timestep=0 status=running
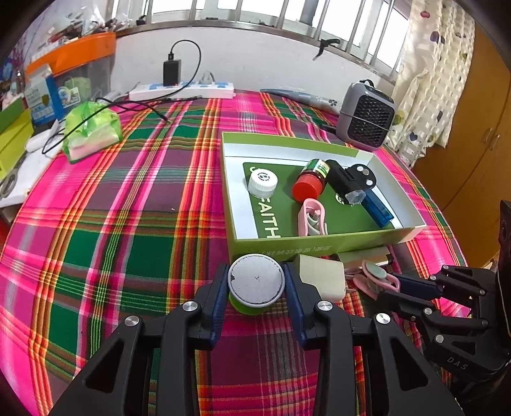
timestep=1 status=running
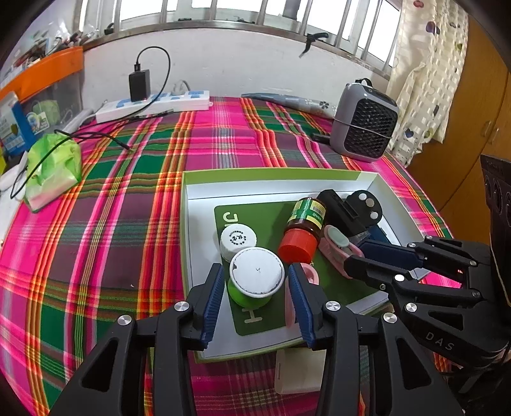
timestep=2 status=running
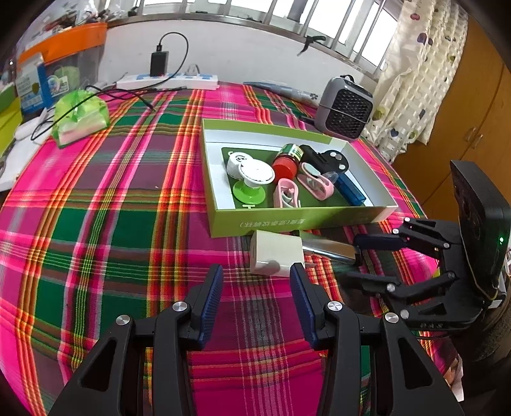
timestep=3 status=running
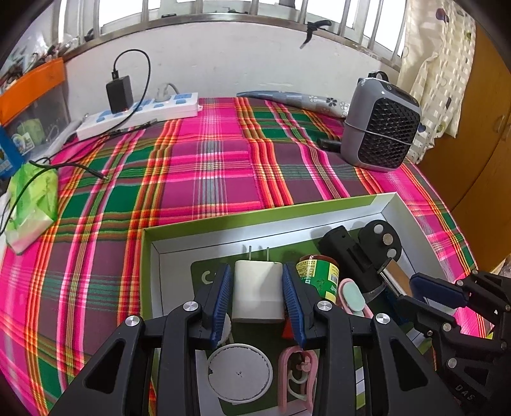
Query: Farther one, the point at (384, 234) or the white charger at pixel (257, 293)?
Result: the point at (384, 234)
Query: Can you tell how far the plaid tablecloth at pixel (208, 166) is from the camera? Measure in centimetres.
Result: roughly 21.6 centimeters
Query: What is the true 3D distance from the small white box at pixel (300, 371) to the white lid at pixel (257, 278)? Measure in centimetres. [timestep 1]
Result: roughly 6.6 centimeters
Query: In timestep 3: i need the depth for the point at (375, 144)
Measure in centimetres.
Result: roughly 21.1 centimeters
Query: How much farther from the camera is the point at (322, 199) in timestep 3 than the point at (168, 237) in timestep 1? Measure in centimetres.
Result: 4.5 centimeters
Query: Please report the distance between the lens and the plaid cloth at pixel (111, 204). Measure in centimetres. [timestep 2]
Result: roughly 14.9 centimeters
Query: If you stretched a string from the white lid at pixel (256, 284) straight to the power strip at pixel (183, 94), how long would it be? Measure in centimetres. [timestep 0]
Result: roughly 43.8 centimeters
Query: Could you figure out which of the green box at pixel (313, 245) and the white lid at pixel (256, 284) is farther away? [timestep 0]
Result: the green box
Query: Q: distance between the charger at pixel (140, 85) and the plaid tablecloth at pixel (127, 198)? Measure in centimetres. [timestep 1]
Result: roughly 28.3 centimeters
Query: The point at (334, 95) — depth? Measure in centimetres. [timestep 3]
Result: roughly 52.9 centimeters
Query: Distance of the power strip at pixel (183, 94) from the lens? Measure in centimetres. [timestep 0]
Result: roughly 36.1 centimeters
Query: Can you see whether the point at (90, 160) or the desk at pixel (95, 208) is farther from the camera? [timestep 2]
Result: the point at (90, 160)
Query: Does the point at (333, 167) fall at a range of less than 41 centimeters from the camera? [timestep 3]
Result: yep
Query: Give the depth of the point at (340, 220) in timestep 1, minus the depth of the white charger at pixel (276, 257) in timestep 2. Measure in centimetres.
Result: 3.4 centimeters
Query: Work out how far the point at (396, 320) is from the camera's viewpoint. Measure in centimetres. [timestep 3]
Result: roughly 12.0 centimeters
